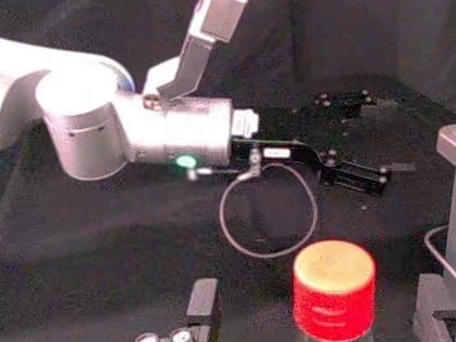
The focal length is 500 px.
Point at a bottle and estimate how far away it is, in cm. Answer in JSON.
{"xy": [335, 300], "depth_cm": 16.5}
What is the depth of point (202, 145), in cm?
38.8
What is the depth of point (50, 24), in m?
0.748
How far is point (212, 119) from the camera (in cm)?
39.0
